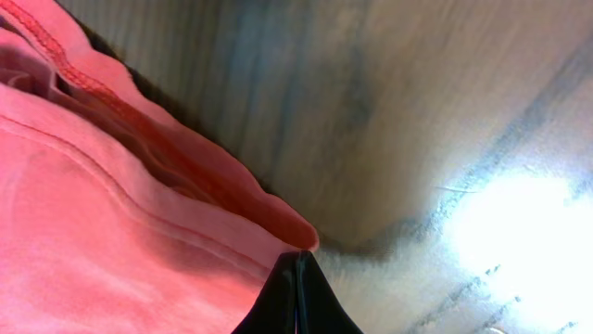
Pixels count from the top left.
Q1. How much should the claw move across and up or down to aim at the orange-red garment at 146,233 in cm? Round it. Return JSON. Count right and down as positive.
A1. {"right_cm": -5, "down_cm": 0}

